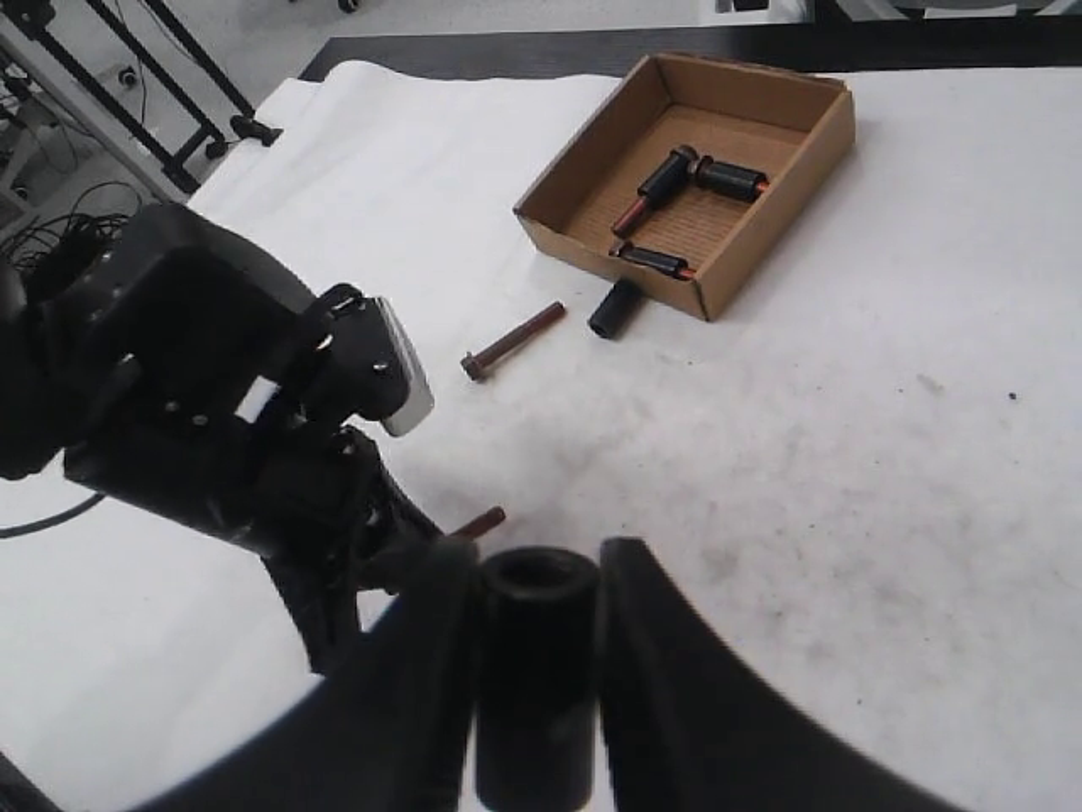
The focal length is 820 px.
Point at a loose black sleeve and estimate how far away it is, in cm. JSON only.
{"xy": [617, 308], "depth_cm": 49.3}
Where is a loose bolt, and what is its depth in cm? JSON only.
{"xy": [514, 340], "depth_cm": 52.1}
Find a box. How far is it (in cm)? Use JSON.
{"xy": [781, 212], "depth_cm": 47.8}
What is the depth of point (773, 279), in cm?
47.7
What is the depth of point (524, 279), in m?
0.56
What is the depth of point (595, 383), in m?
0.48
